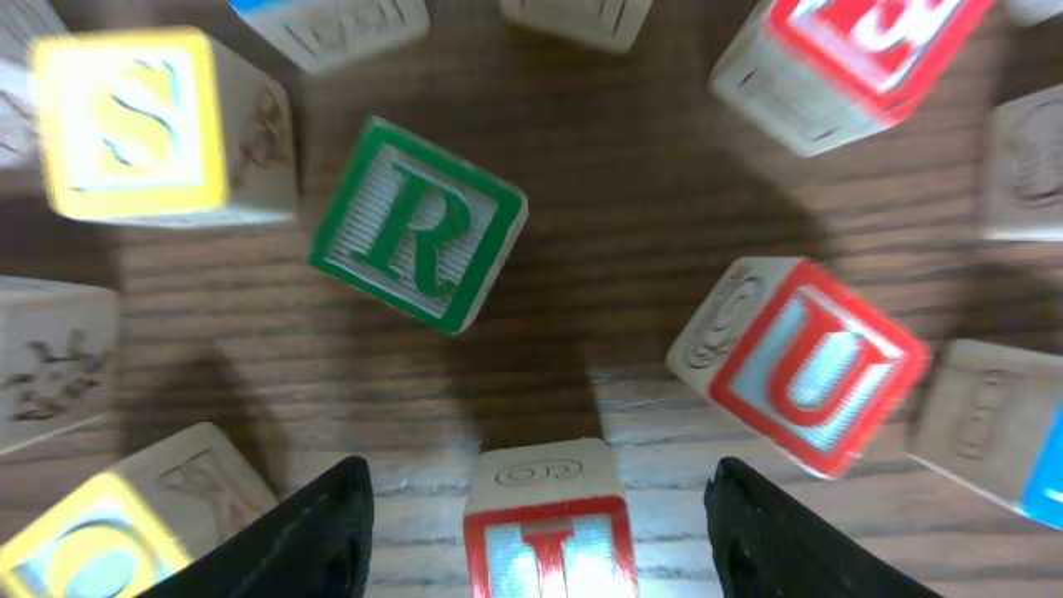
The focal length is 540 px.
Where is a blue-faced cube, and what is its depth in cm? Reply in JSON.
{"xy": [987, 439], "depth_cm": 10.7}
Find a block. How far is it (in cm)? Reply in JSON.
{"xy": [422, 223], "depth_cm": 9.3}
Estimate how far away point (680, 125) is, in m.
0.121
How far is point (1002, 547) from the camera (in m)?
0.128
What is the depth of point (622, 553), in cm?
9.6
